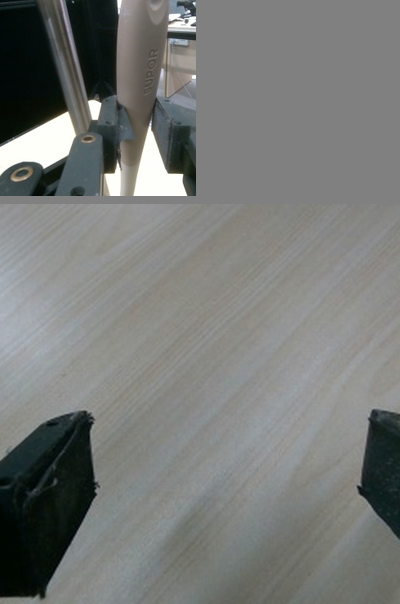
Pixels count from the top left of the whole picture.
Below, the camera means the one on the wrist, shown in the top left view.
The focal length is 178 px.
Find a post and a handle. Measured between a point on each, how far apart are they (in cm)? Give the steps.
Post: pixel (64, 61), depth ≈ 13.4 cm
Handle: pixel (142, 73), depth ≈ 8.5 cm
Gap across the image ≈ 5.4 cm
Depth gap = 13.4 - 8.5 = 4.9 cm
Distance = √(gap across the image² + depth gap²) = √(5.4² + 4.9²) = 7.3 cm
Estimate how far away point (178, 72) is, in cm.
199.0
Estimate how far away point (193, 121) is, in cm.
167.5
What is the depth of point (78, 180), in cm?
5.0
